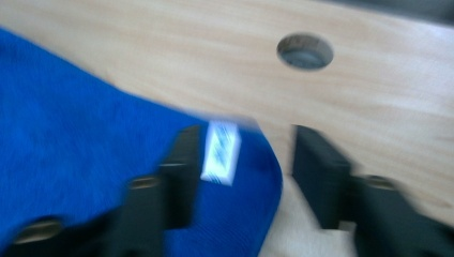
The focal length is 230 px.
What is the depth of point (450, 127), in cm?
16.2
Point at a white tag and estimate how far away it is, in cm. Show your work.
Pixel: (223, 145)
Edge pixels: (205, 150), (237, 155)
Apparent span = √((237 − 205)² + (155 − 150)²) = 32 px
Real span ≈ 2.2 cm
Depth = focal length × real span ÷ apparent span = 230 × 2.2 ÷ 32 = 15.8 cm
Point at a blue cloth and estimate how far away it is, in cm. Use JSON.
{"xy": [87, 136], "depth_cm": 16.9}
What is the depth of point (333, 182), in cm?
6.9
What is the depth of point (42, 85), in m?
0.196
